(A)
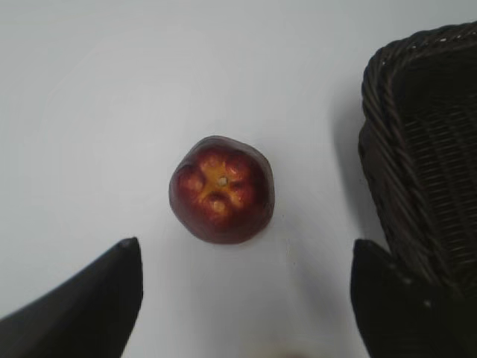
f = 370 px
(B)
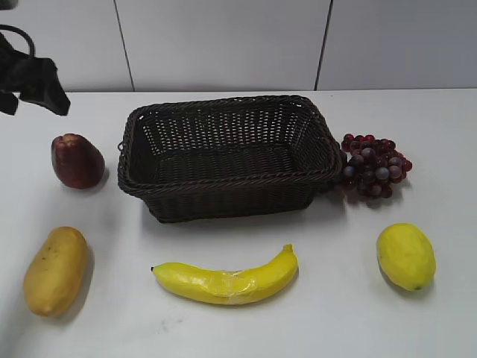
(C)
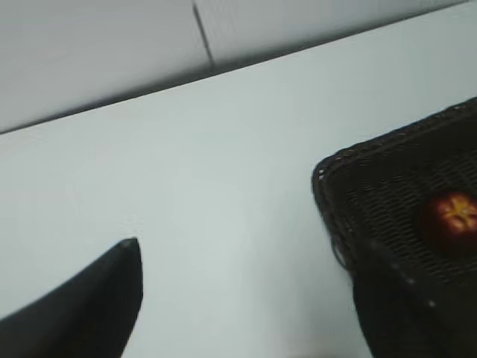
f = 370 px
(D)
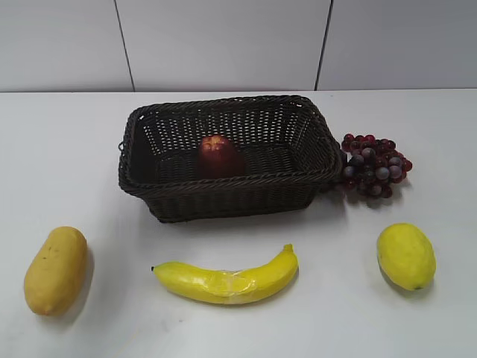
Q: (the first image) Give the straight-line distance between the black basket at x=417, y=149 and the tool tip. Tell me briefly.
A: 255 millimeters, roughly.
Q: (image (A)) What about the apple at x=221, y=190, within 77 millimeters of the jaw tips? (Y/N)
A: N
